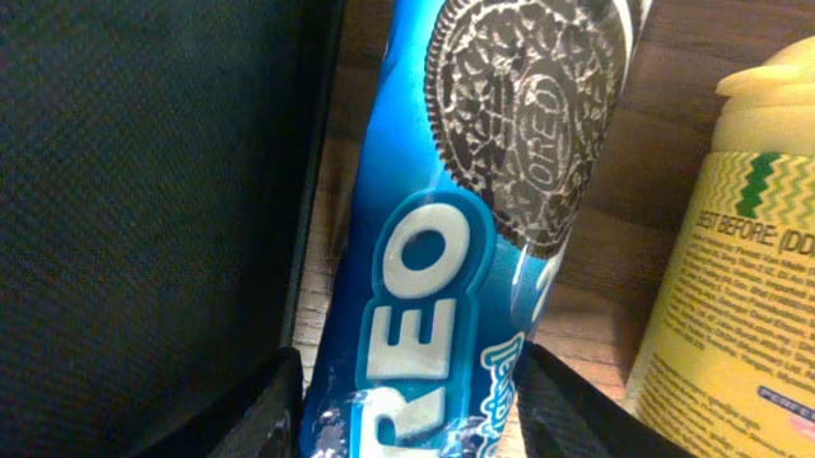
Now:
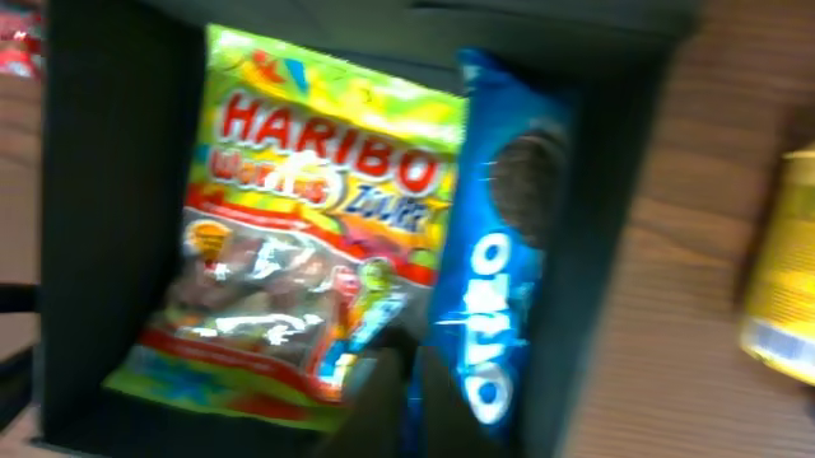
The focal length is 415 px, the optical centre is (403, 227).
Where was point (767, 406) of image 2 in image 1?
out of view
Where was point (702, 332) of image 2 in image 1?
hidden
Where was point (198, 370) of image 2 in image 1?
out of view
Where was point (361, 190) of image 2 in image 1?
out of view
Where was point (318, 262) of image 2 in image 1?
out of view
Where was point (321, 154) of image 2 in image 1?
out of view
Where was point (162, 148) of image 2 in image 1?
out of view
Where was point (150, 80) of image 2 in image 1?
out of view
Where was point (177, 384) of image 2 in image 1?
out of view
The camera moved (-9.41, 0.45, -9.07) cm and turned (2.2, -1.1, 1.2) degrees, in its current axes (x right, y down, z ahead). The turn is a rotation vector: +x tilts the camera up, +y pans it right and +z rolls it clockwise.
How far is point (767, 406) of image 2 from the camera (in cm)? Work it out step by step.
In image 1: out of view, so can't triangulate
Estimated depth ≈ 20.4 cm
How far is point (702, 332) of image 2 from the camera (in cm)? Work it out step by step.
In image 1: hidden, so can't triangulate
Estimated depth ≈ 20.2 cm
